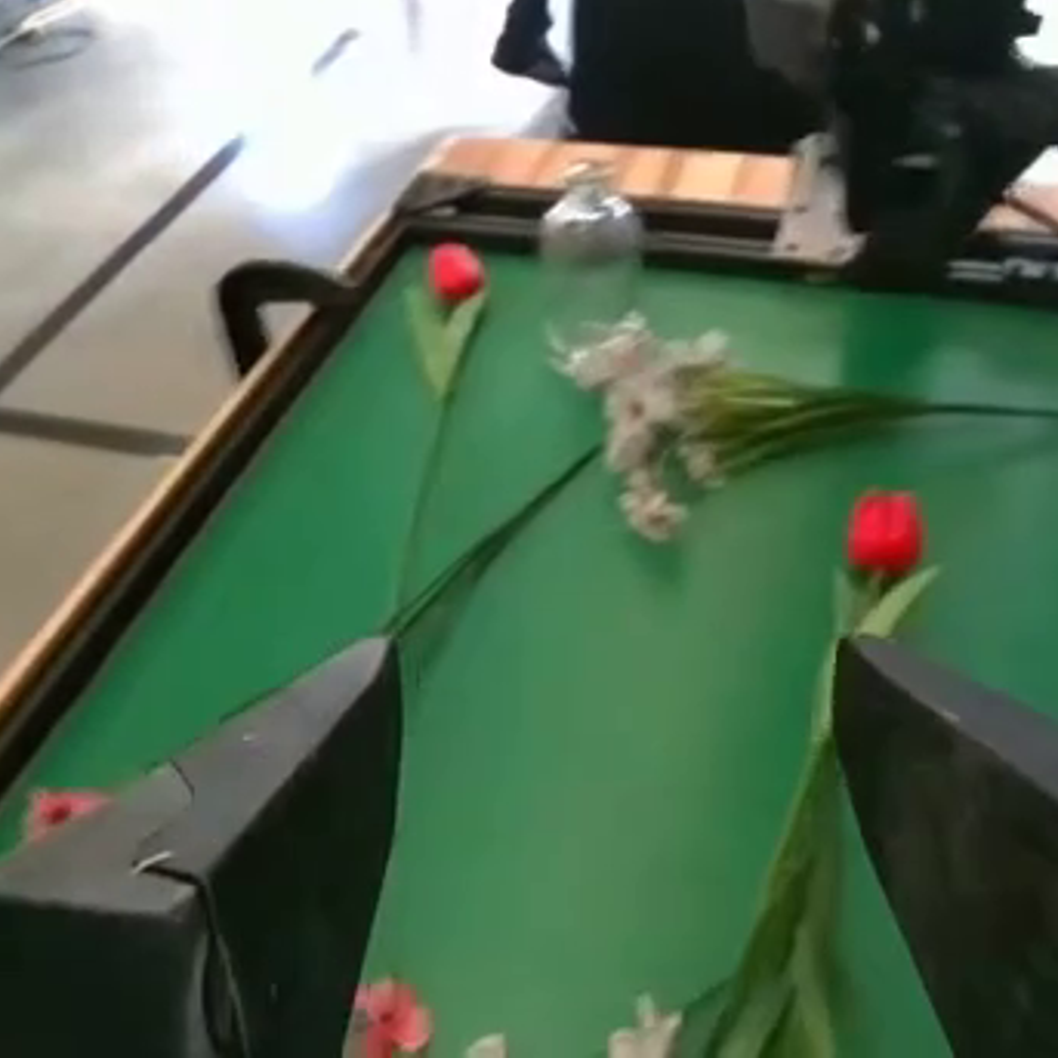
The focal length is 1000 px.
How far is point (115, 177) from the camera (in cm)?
283.4
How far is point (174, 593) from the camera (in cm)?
53.8
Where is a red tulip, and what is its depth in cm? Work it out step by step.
Location: (889, 532)
Edge pixels: (885, 491), (885, 575)
Span in pixels = 575 - 491 = 84 px
Physical span ~ 4.4 cm
Depth = focal length * physical span / span in pixels = 1000 * 4.4 / 84 = 52.4 cm
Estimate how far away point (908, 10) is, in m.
0.375
